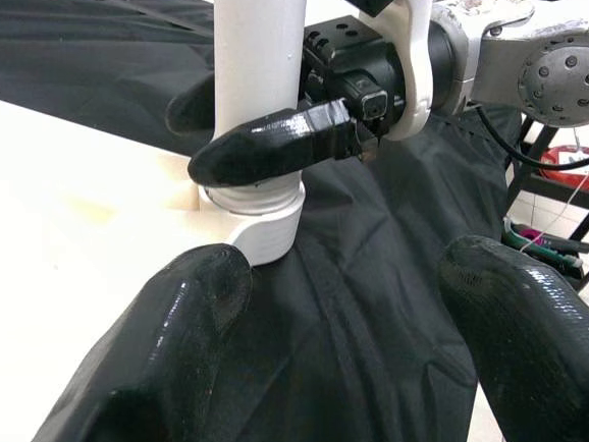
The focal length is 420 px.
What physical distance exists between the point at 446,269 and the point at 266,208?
0.359ft

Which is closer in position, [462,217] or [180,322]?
[180,322]

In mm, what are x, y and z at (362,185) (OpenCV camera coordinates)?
(48, -24, 288)

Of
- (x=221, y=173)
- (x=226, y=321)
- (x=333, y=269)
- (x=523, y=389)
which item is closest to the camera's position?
(x=523, y=389)

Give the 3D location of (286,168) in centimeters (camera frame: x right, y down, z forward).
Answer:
(-0.3, -2.0, 15.7)

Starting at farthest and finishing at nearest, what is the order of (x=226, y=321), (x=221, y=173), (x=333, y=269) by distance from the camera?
(x=333, y=269), (x=221, y=173), (x=226, y=321)

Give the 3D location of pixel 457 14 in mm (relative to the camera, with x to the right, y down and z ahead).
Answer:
(75, -96, 189)

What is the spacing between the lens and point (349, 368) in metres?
0.177

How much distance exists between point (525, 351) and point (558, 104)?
0.579ft

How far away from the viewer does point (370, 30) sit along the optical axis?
0.183m

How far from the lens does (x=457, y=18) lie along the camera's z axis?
7.40 inches

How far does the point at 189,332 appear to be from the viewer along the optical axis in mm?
65

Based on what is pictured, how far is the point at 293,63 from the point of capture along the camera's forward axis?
0.541 feet

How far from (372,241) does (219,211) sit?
9.8cm

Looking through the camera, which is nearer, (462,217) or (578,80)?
(578,80)

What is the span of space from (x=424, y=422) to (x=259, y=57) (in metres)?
0.160

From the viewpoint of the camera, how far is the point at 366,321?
198 millimetres

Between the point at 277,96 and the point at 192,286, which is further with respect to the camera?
the point at 277,96

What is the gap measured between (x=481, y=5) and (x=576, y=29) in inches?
1.67

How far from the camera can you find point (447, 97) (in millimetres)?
201

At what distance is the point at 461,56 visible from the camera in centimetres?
18.9

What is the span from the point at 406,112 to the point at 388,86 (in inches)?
0.69

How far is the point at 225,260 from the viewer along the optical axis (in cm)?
8.9
